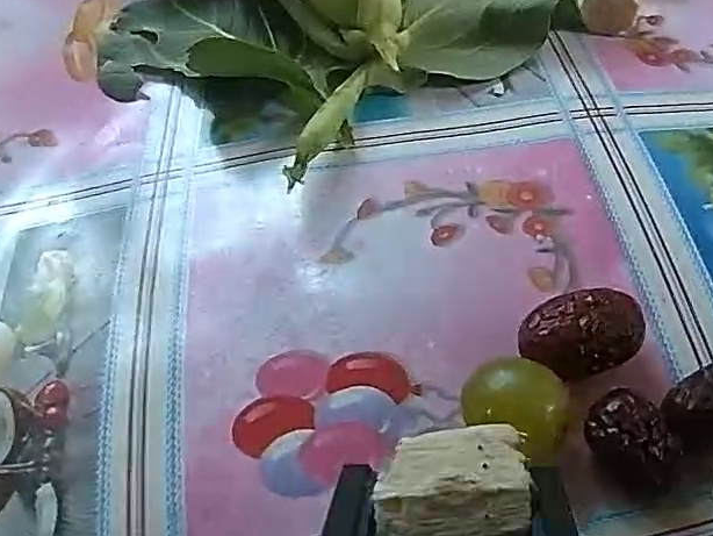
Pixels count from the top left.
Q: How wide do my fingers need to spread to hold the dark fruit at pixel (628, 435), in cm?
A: 1.7 cm
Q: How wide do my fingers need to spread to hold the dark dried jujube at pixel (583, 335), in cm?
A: 2.0 cm
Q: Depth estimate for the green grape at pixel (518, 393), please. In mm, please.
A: 150 mm
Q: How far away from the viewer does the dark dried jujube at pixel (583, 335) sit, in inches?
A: 6.4 in
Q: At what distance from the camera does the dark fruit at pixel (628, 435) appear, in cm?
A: 14.7 cm
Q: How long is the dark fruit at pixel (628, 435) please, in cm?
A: 2.4 cm
